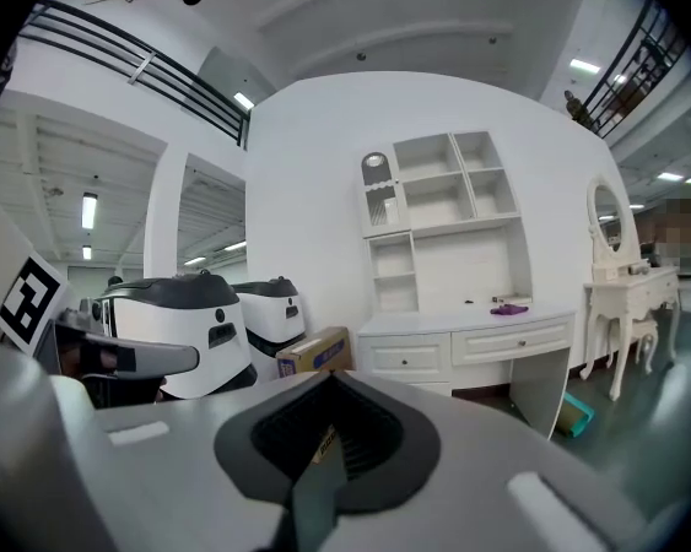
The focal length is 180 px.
How far does the camera sit from the point at x=448, y=178? 1029 millimetres
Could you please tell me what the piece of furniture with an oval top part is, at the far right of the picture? A white vanity table with a mirror
the depth at the point at x=262, y=182? 1779 millimetres
How far is the point at x=481, y=288 from where the picture was taken? 1114 millimetres
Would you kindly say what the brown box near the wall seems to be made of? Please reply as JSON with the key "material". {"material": "cardboard"}
how far away is the shelves at x=440, y=196 from the camera in this shot 1214 millimetres
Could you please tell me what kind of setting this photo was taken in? A large indoor room with white walls
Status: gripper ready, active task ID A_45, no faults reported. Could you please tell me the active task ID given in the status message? A_45
